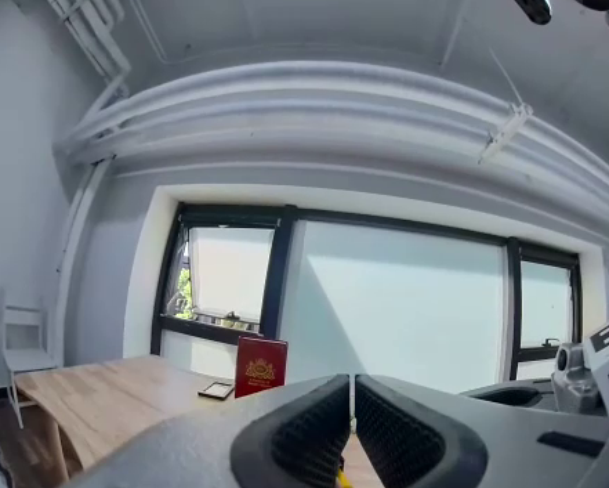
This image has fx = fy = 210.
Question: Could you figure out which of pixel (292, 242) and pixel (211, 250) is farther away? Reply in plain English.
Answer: It would be pixel (211, 250).

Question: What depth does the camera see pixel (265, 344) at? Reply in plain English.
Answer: Pixel (265, 344) sits about 0.66 m away.

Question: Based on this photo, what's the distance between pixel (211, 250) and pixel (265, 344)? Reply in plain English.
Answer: About 1.18 m apart.

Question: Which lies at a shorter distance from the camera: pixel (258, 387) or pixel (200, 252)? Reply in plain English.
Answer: pixel (258, 387)

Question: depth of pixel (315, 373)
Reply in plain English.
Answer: Maybe 1.15 m.

